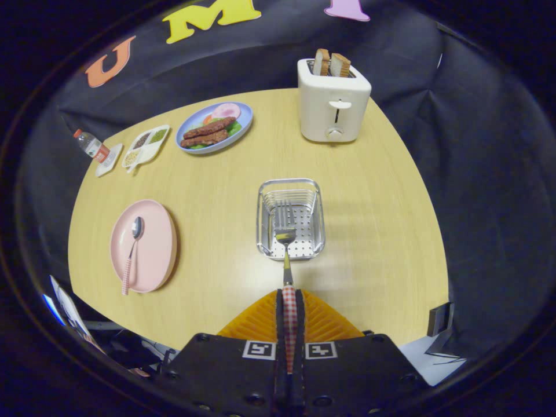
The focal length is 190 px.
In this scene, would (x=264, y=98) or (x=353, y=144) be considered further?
(x=264, y=98)

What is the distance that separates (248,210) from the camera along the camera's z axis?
32.6 centimetres

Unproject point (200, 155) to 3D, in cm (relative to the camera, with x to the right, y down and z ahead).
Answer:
(-18.1, -13.9, 39.0)

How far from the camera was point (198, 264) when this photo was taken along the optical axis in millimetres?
295

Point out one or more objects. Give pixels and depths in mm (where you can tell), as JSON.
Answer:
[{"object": "wire cutlery holder", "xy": [267, 231]}, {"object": "small bottle", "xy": [91, 145]}, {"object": "white toaster", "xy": [333, 107], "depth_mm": 263}, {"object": "divided condiment dish", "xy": [146, 147], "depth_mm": 411}, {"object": "pink plate", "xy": [156, 249], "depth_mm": 302}]

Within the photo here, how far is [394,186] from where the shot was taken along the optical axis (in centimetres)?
31.4

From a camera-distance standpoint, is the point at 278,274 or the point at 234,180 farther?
the point at 234,180

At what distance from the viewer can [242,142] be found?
39.1 centimetres

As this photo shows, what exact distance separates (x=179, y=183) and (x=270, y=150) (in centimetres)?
21.4

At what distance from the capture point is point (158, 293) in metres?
0.274

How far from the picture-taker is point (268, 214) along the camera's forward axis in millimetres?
283

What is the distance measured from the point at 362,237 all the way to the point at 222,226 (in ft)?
0.790

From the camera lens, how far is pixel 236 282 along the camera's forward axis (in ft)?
0.915

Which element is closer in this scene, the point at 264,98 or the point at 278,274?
the point at 278,274

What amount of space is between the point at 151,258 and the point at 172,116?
1.701 feet

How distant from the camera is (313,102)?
0.868 feet

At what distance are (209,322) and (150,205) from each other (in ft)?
0.938

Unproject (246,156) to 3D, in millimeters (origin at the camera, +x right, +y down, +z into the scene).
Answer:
(-67, -123, 373)
